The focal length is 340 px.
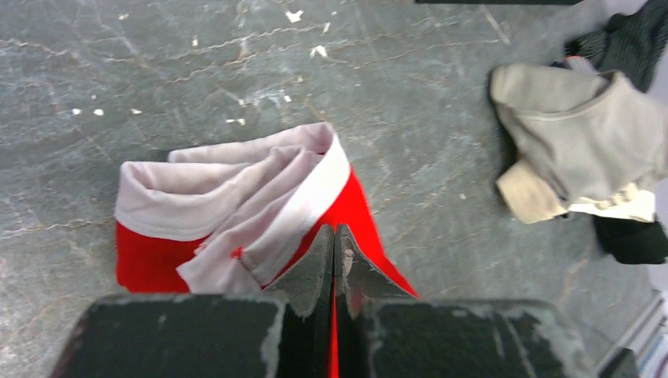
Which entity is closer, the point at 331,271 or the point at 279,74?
the point at 331,271

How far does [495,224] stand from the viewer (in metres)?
0.300

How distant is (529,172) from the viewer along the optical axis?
0.289 m

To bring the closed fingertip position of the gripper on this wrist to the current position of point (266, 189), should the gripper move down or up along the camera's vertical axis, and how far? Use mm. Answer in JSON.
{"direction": "up", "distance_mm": 19}

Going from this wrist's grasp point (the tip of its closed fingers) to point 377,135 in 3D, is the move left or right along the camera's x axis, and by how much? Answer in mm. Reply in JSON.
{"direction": "right", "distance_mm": 28}

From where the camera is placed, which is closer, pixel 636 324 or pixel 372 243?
pixel 372 243

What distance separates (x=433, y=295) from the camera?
0.807ft

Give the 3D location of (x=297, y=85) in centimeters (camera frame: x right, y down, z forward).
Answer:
(-2.4, -6.1, 19.7)

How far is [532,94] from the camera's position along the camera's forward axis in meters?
0.312

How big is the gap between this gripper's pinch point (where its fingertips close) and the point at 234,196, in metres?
0.049

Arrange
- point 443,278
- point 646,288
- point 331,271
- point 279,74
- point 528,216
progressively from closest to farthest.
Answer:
point 331,271
point 279,74
point 443,278
point 528,216
point 646,288

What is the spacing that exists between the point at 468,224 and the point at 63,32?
27.4 cm

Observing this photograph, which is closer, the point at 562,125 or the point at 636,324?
the point at 562,125

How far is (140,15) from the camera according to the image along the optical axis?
0.153m

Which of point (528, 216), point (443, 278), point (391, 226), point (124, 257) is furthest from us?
point (528, 216)

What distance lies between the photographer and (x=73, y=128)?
13.5cm

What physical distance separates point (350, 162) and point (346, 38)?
0.271 feet

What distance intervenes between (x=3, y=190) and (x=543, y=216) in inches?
12.90

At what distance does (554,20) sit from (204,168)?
1.559 feet

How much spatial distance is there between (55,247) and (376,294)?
127 millimetres

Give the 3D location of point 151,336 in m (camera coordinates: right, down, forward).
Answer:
(-0.017, 0.014, 0.031)

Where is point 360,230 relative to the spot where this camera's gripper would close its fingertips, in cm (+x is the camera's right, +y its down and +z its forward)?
(1.4, 0.5, 4.9)

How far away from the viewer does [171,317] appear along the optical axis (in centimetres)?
3.2

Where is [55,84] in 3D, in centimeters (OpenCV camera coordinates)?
(-11.2, -4.2, 13.3)

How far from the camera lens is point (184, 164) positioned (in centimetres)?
15.0

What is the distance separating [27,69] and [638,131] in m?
0.468

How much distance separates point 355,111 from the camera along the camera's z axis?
220 millimetres
